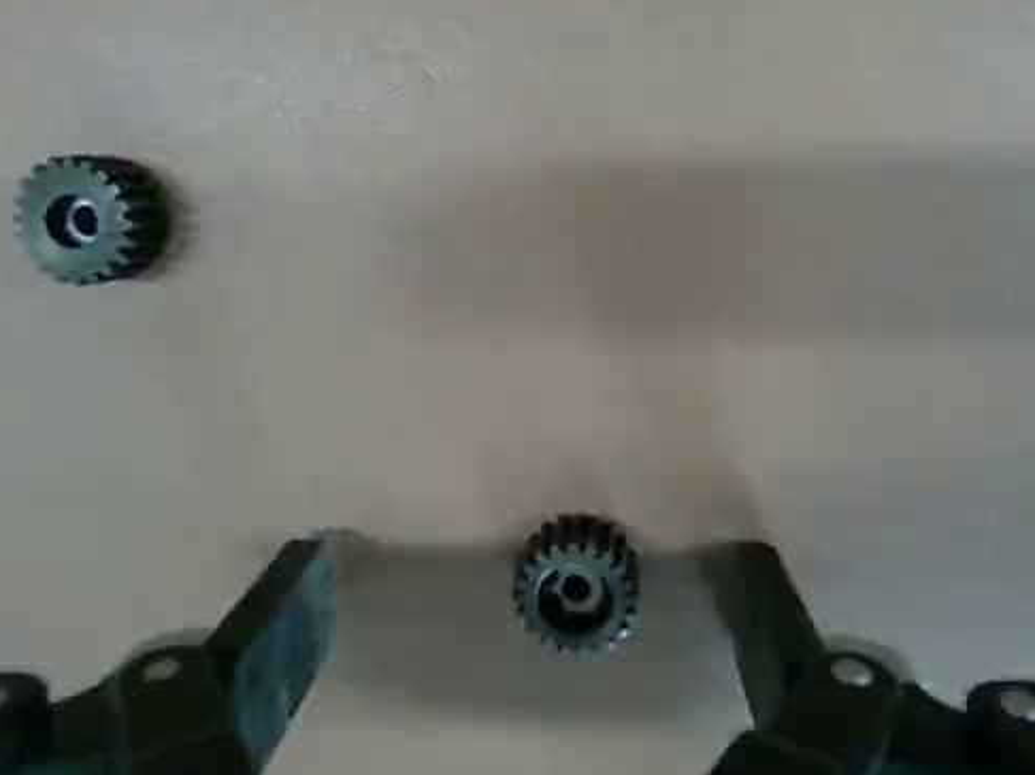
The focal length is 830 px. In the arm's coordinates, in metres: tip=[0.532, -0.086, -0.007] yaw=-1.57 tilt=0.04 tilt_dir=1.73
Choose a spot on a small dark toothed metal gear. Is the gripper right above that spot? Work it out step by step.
Small dark toothed metal gear: pixel (94, 222)
Spot straight below the gripper: (534, 567)
Gap right in the picture: about -0.074 m
Gap up in the picture: about 0.065 m
Picture right, in the arm's axes = (cos(yaw), sin(yaw)) = (cos(-1.57), sin(-1.57)) = (0.001, -1.000)
Picture up, in the arm's axes = (-sin(yaw), cos(yaw)) = (1.000, 0.001)
Move = gap right * picture right + gap up * picture up = -0.074 * (0.001, -1.000) + 0.065 * (1.000, 0.001) = (0.065, 0.074) m
New position = tip + move = (0.532, -0.086) + (0.065, 0.074) = (0.597, -0.012) m
Distance to move = sqrt(0.065^2 + 0.074^2) = 0.098 m
Lined up (within 0.02 m)? 0.098 >= 0.02, so no
